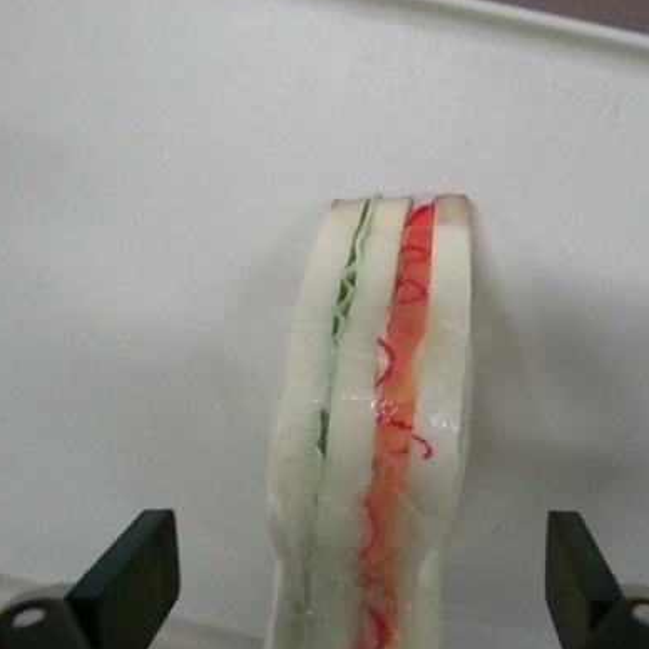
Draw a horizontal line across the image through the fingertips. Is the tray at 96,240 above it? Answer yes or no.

Yes.

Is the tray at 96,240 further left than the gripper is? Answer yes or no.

yes

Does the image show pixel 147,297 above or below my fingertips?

Pixel 147,297 appears above the fingertips in the image.

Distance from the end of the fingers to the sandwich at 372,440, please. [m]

It's 0.028m.

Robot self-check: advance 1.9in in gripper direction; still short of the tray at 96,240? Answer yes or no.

yes

